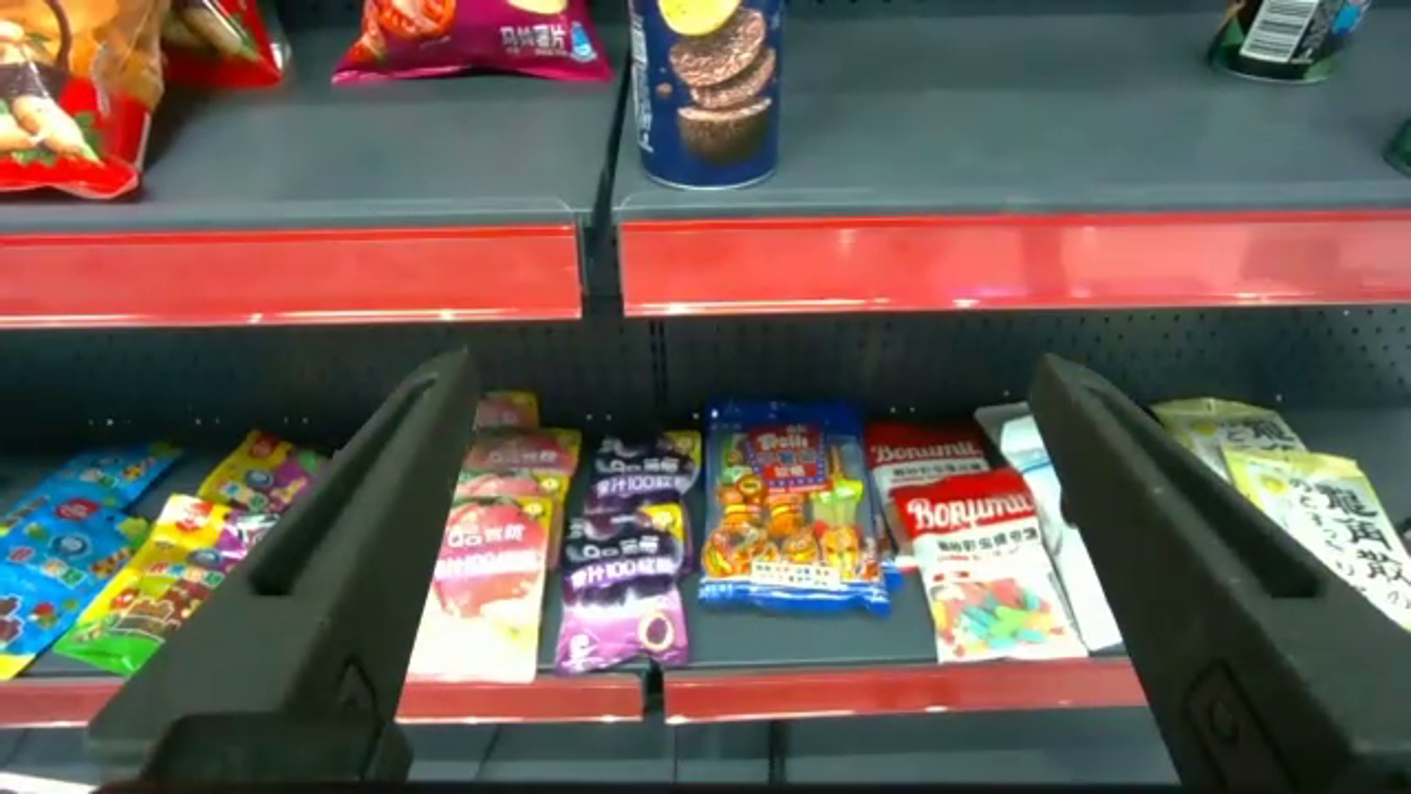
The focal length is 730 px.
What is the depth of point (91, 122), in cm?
33.1
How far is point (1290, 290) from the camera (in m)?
0.31
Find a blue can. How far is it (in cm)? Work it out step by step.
Position in the image: (706, 89)
Endpoints: (636, 94), (779, 94)
Size in the image = 779 - 636 = 143 px
True size ≈ 6.1 cm
Depth = focal length * true size / size in the image = 730 * 6.1 / 143 = 31.1 cm
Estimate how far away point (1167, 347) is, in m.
0.77
